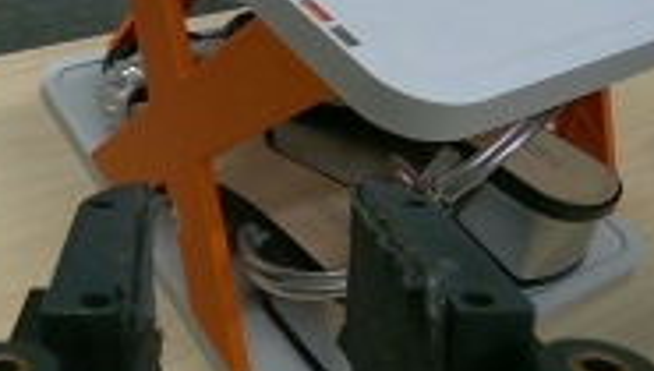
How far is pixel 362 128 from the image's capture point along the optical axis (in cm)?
42.4

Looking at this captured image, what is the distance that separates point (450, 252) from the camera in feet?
0.294

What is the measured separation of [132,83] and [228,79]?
13.2cm

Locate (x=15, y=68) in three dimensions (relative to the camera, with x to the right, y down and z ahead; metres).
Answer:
(-0.183, -0.069, 0.429)

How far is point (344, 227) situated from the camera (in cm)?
31.2

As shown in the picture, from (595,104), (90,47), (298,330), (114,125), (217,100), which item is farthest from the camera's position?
(90,47)

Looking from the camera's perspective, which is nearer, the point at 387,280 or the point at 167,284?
the point at 387,280

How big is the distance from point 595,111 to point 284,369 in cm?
21.9

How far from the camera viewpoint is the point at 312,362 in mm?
321

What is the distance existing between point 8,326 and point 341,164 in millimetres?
186

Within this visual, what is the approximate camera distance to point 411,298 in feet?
0.283

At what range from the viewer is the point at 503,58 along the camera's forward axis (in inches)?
8.47

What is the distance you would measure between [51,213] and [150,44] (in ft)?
0.389

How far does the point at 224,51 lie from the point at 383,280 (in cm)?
16.6

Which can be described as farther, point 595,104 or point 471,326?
point 595,104

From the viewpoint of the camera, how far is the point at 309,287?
26.3 cm

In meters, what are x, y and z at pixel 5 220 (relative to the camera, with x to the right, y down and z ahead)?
(-0.154, 0.017, 0.348)

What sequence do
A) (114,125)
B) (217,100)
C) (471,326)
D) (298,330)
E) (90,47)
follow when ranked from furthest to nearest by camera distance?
(90,47) > (114,125) > (298,330) > (217,100) > (471,326)

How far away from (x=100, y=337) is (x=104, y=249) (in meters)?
0.015

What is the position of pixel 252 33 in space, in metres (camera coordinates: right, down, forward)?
(-0.023, -0.046, 0.232)

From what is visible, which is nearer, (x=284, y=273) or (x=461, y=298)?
(x=461, y=298)

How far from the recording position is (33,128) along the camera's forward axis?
1.303 ft

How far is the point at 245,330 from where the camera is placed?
326mm
